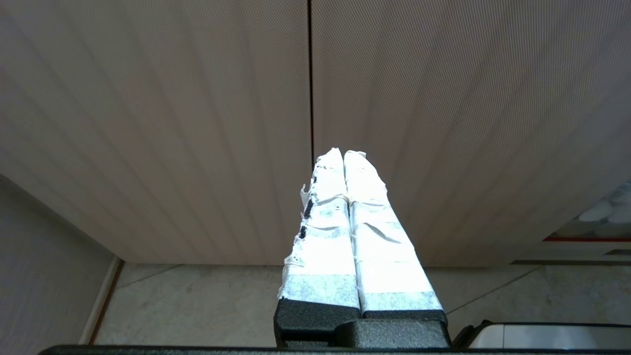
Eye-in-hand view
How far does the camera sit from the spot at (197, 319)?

69.8 cm

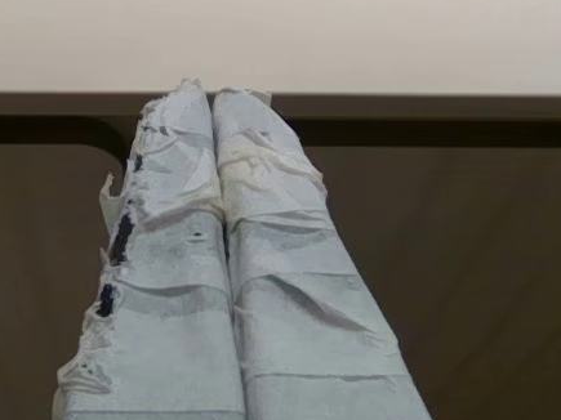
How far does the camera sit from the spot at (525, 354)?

63.7 cm

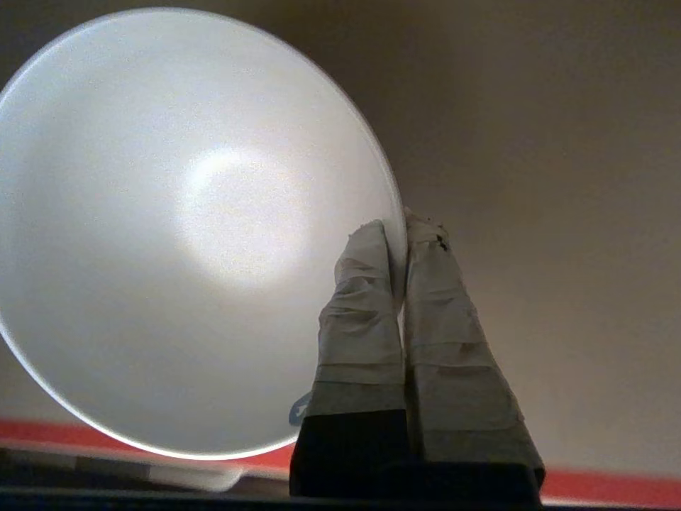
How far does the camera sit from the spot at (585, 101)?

17.2 cm

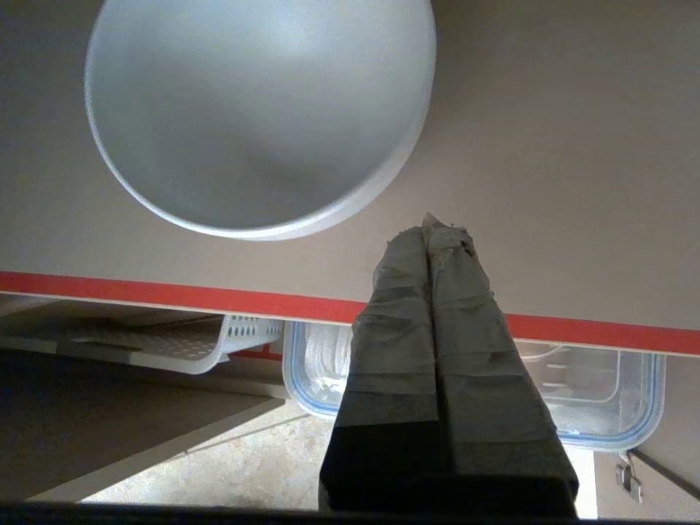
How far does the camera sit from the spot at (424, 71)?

14.9 cm

